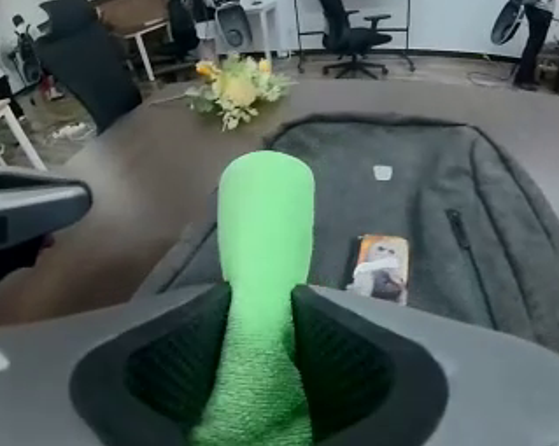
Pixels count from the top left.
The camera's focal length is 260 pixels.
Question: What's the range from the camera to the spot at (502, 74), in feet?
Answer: 7 feet

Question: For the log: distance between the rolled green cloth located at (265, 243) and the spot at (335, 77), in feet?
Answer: 9 feet

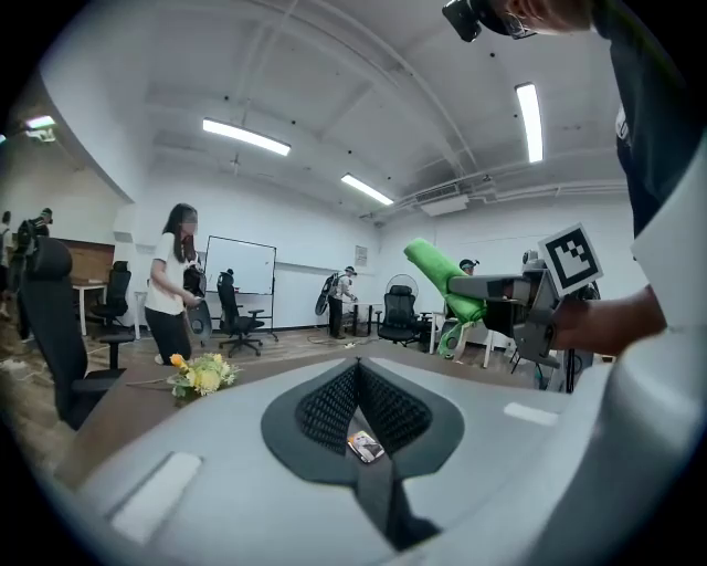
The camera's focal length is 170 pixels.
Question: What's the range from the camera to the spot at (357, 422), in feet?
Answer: 1 foot

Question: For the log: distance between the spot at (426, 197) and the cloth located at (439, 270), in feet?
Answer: 11 feet

